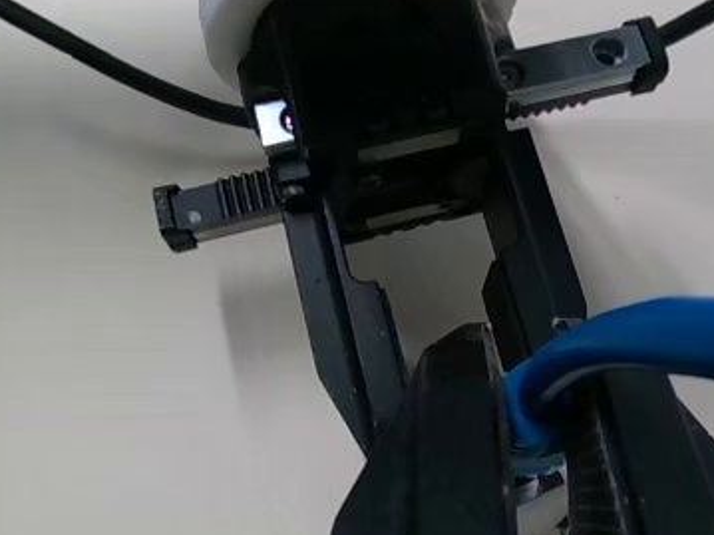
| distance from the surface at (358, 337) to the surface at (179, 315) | 7.2 cm. |
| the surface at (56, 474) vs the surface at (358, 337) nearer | The surface at (358, 337). |
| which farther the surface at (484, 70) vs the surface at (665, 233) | The surface at (665, 233). |
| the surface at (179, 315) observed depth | 19.5 cm. |
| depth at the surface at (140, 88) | 20.5 cm. |
